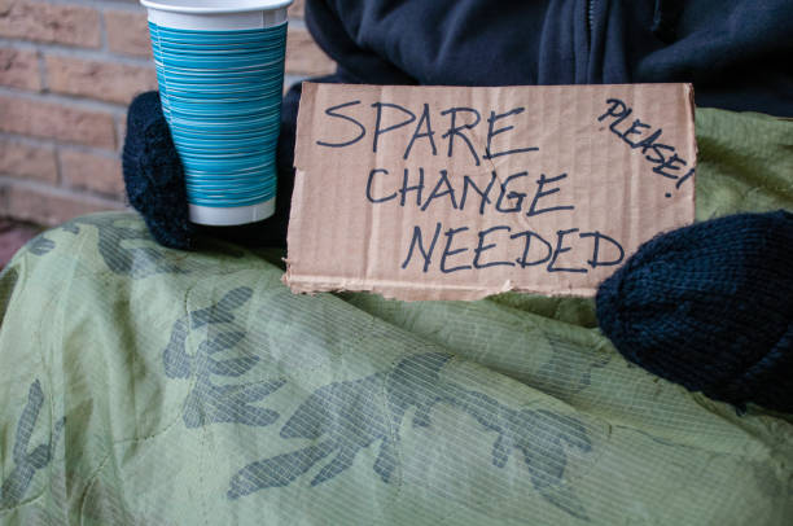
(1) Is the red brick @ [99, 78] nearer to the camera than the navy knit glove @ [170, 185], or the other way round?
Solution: the navy knit glove
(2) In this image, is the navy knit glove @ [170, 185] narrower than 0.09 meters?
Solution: no
